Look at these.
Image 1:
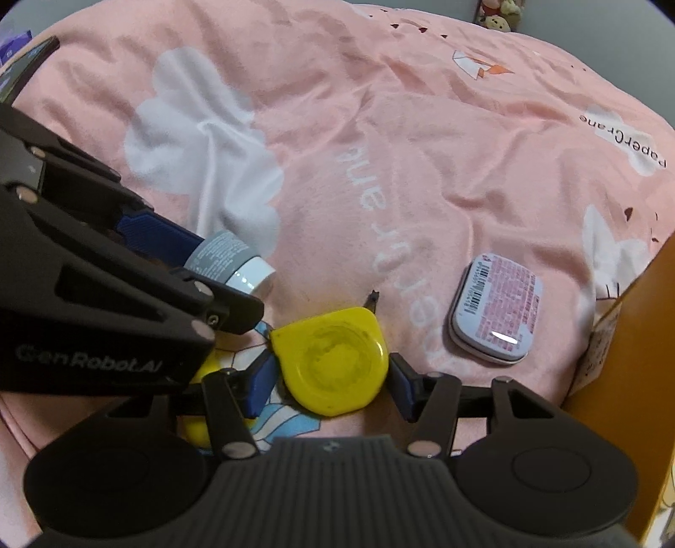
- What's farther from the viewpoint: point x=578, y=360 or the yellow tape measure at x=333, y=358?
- Point x=578, y=360 is further away.
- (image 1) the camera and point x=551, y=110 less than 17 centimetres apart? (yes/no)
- No.
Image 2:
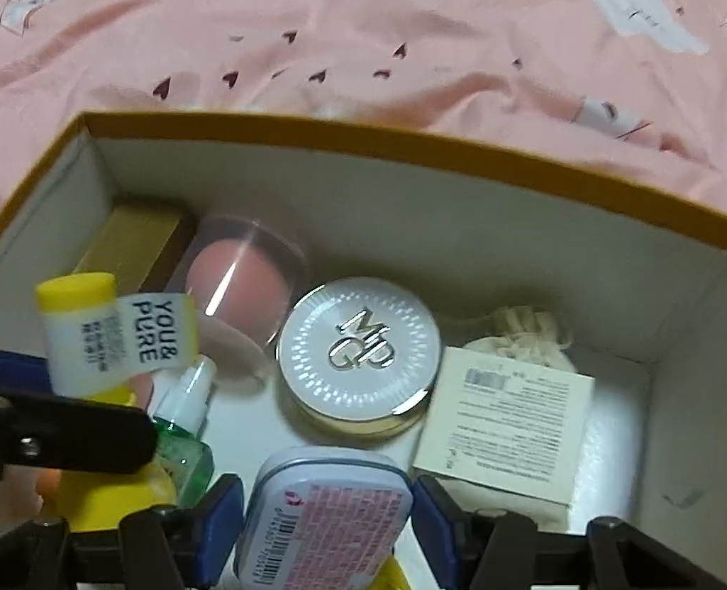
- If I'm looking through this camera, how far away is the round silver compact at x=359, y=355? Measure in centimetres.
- It's 23.8 centimetres away.
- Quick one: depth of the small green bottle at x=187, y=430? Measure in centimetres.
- Close to 23.1 centimetres.
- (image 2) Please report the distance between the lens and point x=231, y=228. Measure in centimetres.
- 25.0 centimetres from the camera.
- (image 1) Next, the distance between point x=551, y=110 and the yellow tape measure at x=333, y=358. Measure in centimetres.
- approx 36.7 centimetres
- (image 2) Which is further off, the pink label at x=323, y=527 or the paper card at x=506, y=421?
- My answer is the paper card.
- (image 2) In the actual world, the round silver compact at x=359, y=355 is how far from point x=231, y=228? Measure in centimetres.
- They're about 8.6 centimetres apart.
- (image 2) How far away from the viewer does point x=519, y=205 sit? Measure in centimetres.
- 20.2 centimetres from the camera.
